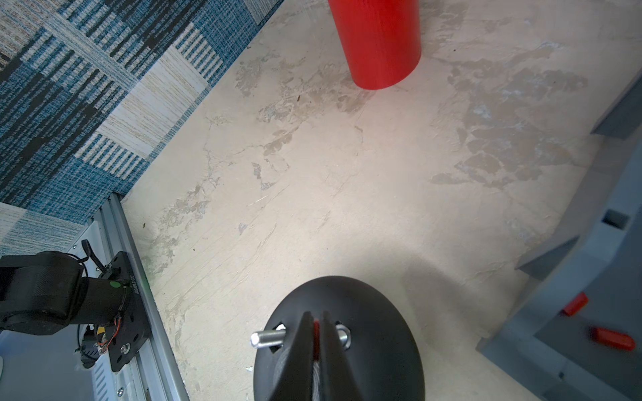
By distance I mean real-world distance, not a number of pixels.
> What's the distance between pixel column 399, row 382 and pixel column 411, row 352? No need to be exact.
19 mm
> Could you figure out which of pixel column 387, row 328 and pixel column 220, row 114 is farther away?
Pixel column 220, row 114
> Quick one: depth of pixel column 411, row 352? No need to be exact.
139 mm
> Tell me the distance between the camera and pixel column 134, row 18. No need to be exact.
476 mm
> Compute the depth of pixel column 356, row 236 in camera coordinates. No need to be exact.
266 mm
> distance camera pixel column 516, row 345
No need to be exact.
132 mm
